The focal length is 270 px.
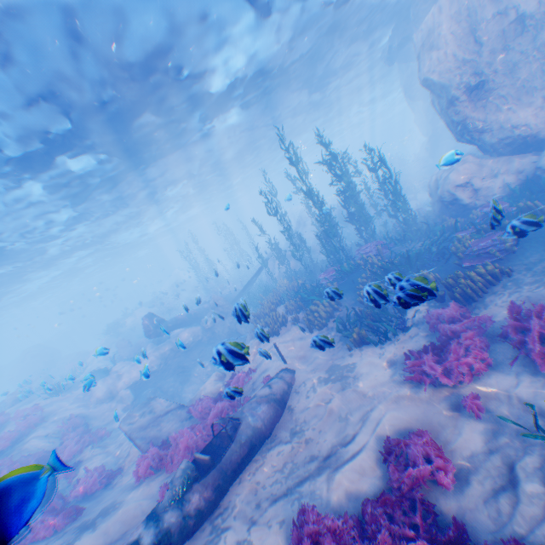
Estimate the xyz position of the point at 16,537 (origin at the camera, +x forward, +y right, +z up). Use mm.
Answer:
(1760, -1653, -1713)

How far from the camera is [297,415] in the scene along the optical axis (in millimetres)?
7746

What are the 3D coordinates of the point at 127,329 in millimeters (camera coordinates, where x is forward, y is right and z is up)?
(33531, -17866, -6968)

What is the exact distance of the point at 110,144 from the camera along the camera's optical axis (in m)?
14.6

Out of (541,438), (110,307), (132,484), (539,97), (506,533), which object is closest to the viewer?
(506,533)

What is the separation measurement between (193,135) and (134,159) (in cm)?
431

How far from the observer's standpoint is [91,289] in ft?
186

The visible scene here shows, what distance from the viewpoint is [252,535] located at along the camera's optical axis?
4.92 metres

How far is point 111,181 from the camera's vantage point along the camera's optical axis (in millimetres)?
19016

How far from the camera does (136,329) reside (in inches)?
1304

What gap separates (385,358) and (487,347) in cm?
258

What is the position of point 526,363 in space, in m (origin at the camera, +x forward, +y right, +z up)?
(5.49, 5.12, -1.83)

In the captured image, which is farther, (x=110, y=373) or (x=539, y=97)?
(x=110, y=373)

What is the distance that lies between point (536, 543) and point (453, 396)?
2557mm

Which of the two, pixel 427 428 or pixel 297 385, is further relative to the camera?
pixel 297 385

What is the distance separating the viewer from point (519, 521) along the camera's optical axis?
145 inches

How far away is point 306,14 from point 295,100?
964 centimetres

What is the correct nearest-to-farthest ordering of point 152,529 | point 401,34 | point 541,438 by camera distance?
point 541,438 < point 152,529 < point 401,34

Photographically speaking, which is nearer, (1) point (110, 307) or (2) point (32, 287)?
(2) point (32, 287)

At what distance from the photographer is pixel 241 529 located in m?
5.11

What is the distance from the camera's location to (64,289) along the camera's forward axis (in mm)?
53000

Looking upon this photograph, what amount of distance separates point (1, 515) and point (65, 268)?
44149mm

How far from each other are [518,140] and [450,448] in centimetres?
1234
